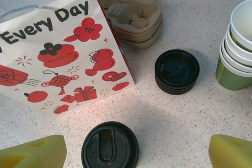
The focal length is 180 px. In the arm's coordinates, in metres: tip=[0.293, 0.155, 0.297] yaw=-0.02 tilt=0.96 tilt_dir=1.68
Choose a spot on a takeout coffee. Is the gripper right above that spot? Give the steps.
Takeout coffee: at (110, 152)
Where the gripper would land: (163, 164)
Gap right in the picture ≈ -0.071 m
Gap up in the picture ≈ 0.013 m
Picture right, in the arm's axes = (cos(yaw), sin(yaw)) = (cos(-0.02), sin(-0.02)) = (1.000, -0.020)
Picture up, in the arm's axes = (-sin(yaw), cos(yaw)) = (0.020, 1.000)
Move = gap right · picture right + gap up · picture up = -0.071 · (1.000, -0.020) + 0.013 · (0.020, 1.000) = (-0.071, 0.014) m
Goal = tip + move = (0.293, 0.155) + (-0.071, 0.014) = (0.222, 0.169) m
Length of the move = √((-0.071)² + 0.014²) = 0.072 m
Lined up (within 0.02 m)? 0.072 ≥ 0.02, so no
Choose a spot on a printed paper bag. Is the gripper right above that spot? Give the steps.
Printed paper bag: at (56, 43)
Where the gripper would land: (163, 164)
Gap right in the picture ≈ -0.127 m
Gap up in the picture ≈ 0.145 m
Picture right, in the arm's axes = (cos(yaw), sin(yaw)) = (cos(-0.02), sin(-0.02)) = (1.000, -0.020)
Picture up, in the arm's axes = (-sin(yaw), cos(yaw)) = (0.020, 1.000)
Move = gap right · picture right + gap up · picture up = -0.127 · (1.000, -0.020) + 0.145 · (0.020, 1.000) = (-0.124, 0.148) m
Goal = tip + move = (0.293, 0.155) + (-0.124, 0.148) = (0.169, 0.303) m
Length of the move = √((-0.124)² + 0.148²) = 0.193 m
Lined up (within 0.02 m)? 0.193 ≥ 0.02, so no
